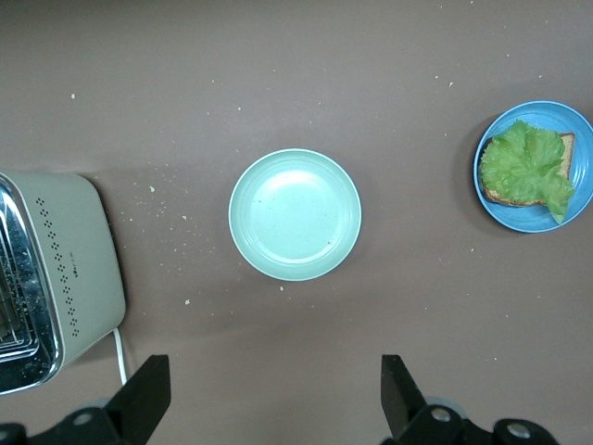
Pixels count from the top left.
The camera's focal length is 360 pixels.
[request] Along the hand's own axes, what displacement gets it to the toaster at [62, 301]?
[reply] 26.0 centimetres to the left / 4.4 centimetres down / 23.7 centimetres forward
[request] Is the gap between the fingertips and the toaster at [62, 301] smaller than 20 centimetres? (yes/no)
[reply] no
